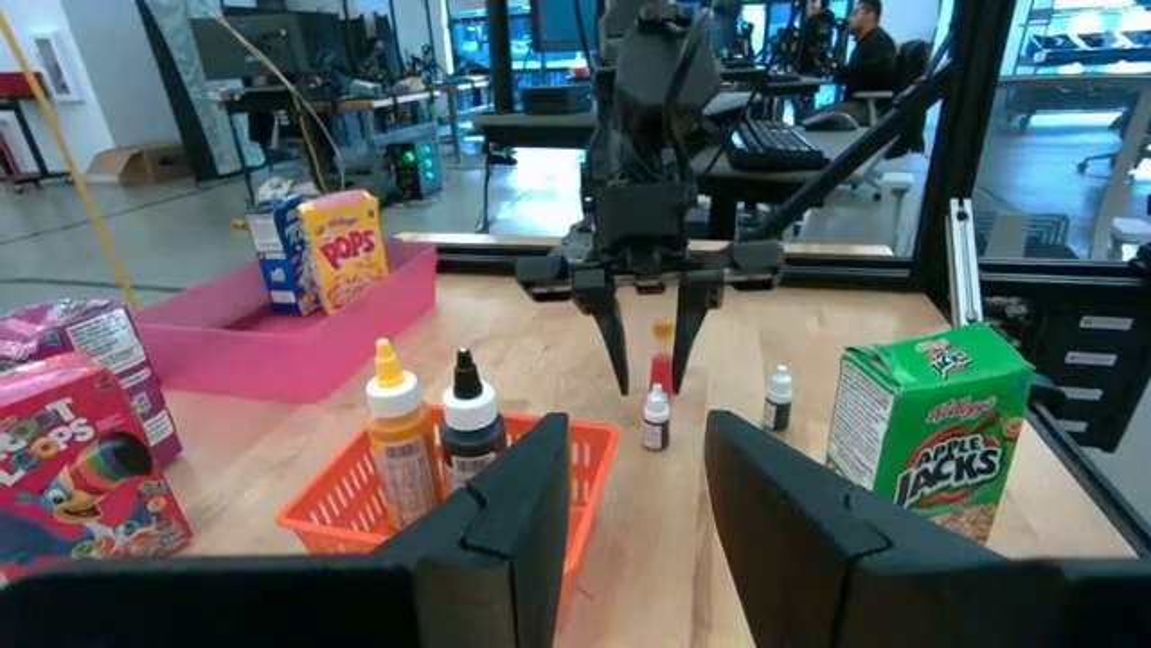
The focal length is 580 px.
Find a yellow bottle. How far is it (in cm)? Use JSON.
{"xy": [401, 425], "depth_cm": 31.1}
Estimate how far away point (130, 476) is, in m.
0.313
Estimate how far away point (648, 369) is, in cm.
51.9
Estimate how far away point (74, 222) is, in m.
4.458
